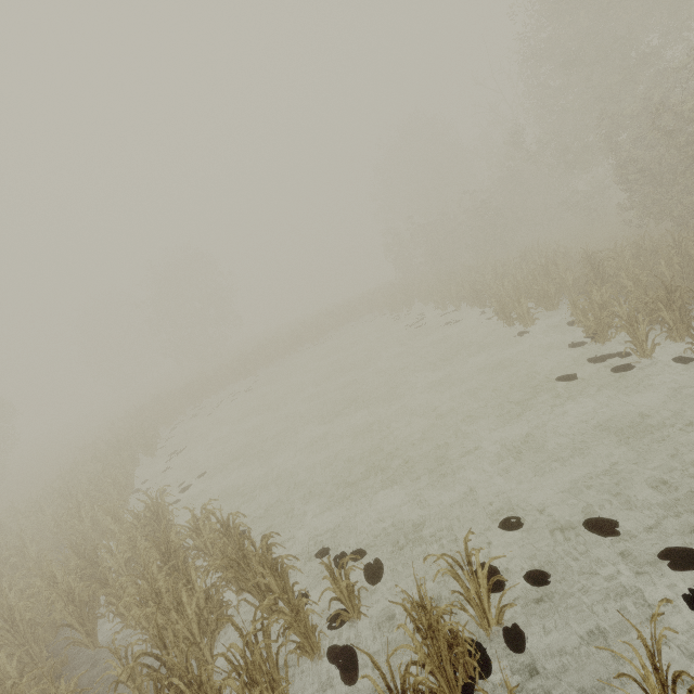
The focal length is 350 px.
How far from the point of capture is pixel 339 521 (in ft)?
28.9

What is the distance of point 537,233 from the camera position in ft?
95.8

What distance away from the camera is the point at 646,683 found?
3240 millimetres

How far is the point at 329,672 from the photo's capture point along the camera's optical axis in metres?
5.47

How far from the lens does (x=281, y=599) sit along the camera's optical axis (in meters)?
5.81

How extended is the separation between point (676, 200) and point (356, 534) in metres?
17.3

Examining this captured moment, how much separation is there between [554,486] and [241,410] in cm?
1790

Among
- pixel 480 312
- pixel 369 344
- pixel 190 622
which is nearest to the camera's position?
pixel 190 622

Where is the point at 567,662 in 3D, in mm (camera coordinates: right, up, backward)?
(2844, -4060, -4473)

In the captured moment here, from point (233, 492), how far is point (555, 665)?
1046 centimetres

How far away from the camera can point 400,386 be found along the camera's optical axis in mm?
15086

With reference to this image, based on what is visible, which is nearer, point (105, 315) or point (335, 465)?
point (335, 465)

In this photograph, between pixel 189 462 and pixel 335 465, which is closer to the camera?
pixel 335 465

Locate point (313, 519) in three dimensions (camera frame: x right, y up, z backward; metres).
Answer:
(-0.88, -4.61, -9.25)

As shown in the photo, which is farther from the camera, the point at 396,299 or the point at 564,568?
the point at 396,299

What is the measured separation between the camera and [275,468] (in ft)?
42.1

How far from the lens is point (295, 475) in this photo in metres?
11.8

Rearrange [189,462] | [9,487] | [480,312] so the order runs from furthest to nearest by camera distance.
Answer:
[9,487] > [480,312] > [189,462]

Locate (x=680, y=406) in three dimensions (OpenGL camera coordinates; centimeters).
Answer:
(733, -130, -763)

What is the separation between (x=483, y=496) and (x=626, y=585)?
2867 millimetres
